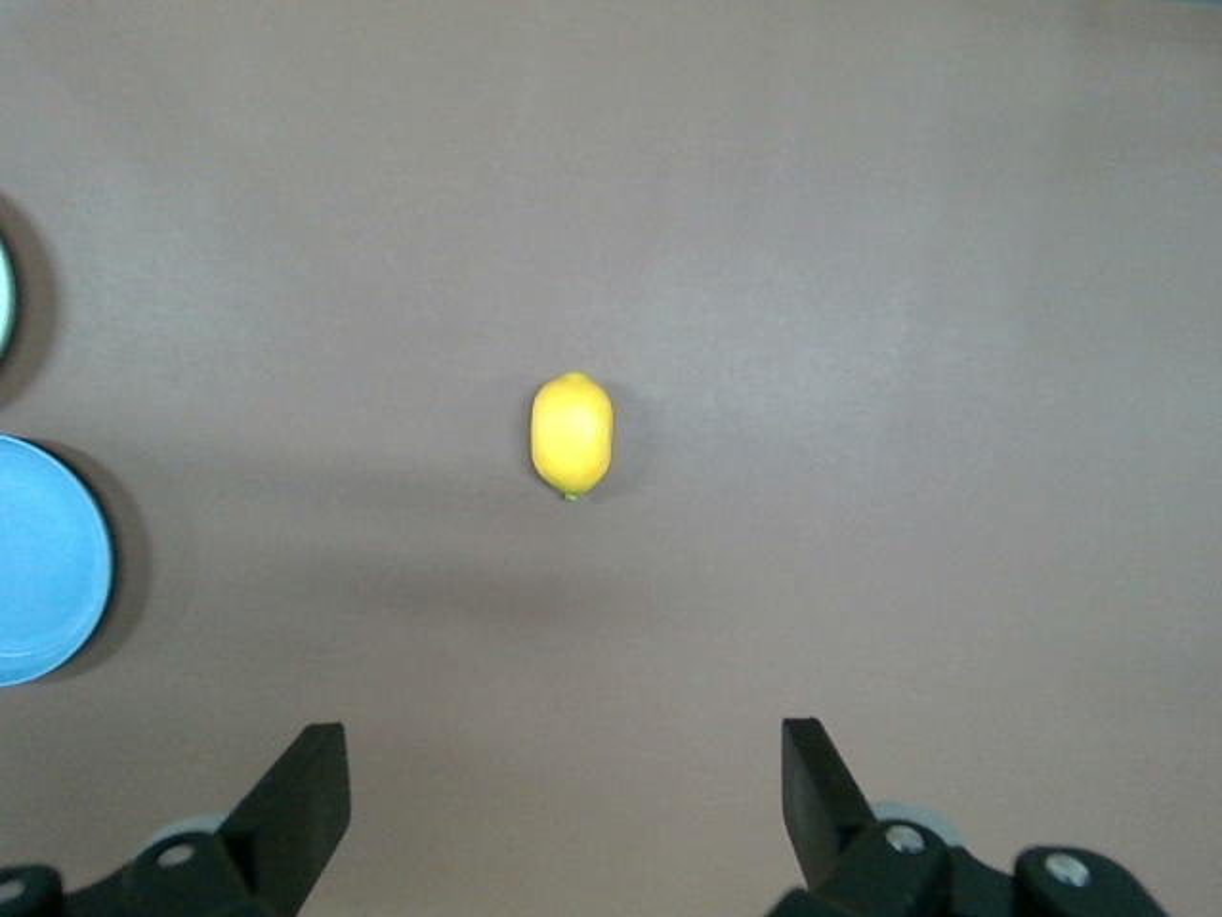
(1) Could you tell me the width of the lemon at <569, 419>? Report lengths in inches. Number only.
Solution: 2.2
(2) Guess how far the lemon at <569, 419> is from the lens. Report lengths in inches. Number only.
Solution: 20.1
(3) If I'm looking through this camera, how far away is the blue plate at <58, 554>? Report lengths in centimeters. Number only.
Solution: 58.2
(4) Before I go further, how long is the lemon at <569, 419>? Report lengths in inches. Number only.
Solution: 3.6
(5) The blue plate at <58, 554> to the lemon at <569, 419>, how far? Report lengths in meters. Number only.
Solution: 0.431
